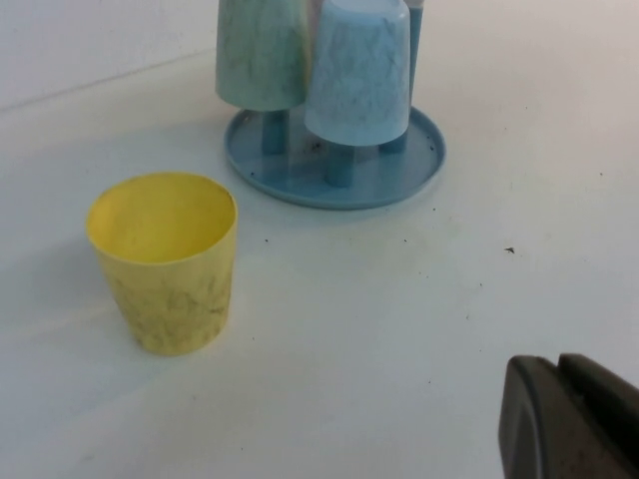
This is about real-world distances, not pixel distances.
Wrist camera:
Query: Give an estimate of the distance between the spot at x=586, y=266 and the spot at x=612, y=241. Tell me briefly.
Result: Around 4.0 cm.
Query: Can you tell how far the table near x=400, y=329 is from the camera? Tell me briefly.
Result: Around 36.4 cm.
Query: Looking at this photo, what's the depth of the spot at x=320, y=134? Tell me briefly.
Result: Approximately 42.6 cm.
